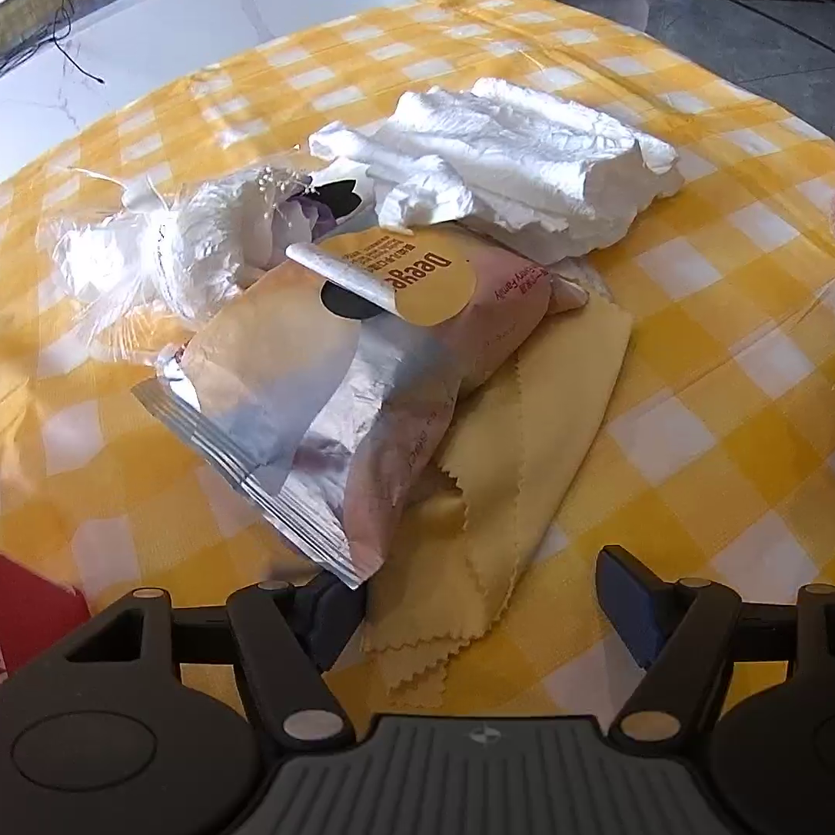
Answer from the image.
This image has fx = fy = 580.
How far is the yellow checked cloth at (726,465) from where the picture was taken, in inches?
Approx. 6.8 in
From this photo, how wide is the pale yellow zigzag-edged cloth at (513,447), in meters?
Approx. 0.035 m
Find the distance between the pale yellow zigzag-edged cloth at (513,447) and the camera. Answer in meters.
Approx. 0.165 m
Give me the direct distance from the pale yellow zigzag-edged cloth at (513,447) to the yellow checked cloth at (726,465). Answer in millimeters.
Approx. 71 mm
